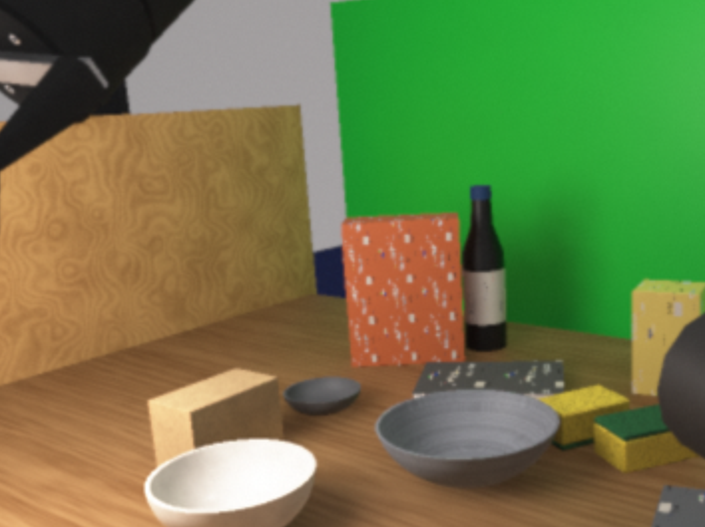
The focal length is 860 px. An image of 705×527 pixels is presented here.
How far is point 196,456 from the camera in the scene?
797 mm

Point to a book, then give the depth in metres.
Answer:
[492,376], 1.058 metres

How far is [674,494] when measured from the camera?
2.405 feet

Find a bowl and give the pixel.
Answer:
(228,488)

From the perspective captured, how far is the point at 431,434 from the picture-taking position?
0.875 metres

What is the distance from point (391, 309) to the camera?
45.41 inches

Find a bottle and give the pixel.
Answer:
(482,277)

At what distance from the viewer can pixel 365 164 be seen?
165.9 centimetres

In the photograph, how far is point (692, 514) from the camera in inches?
27.39

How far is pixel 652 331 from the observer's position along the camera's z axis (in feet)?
3.148
